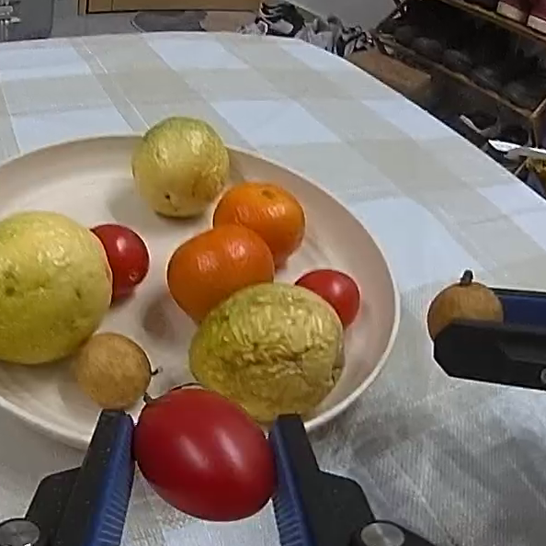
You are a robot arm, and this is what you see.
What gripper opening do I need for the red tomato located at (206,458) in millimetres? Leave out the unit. 33
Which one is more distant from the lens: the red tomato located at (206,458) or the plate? plate
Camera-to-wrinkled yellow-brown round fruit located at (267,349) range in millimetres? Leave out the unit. 203
